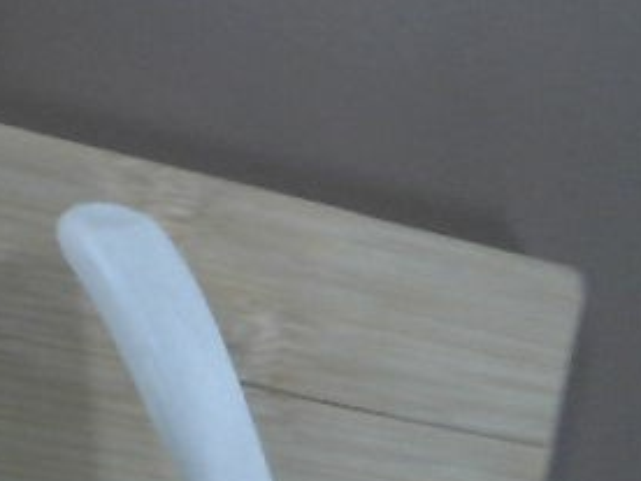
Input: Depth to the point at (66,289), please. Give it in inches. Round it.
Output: Approximately 7 in.
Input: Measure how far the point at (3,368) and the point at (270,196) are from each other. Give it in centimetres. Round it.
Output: Around 5 cm, point to point.
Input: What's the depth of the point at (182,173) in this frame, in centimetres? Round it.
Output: Estimated at 19 cm.
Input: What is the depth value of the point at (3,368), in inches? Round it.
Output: Depth: 7 in.
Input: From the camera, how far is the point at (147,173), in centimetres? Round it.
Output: I'd estimate 18 cm.
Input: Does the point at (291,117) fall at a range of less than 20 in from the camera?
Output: Yes.
